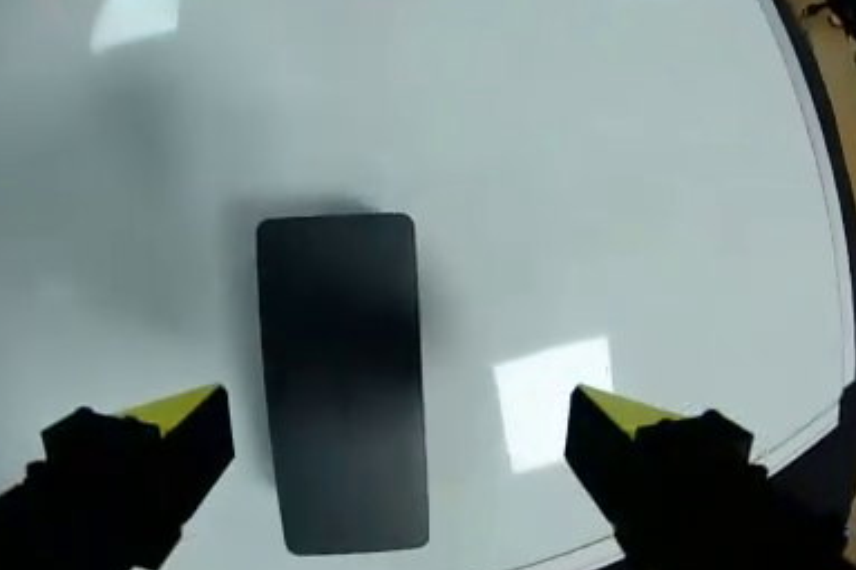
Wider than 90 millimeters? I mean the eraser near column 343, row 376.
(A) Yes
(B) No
B
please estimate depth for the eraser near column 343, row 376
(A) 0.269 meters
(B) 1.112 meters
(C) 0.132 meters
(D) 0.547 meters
C
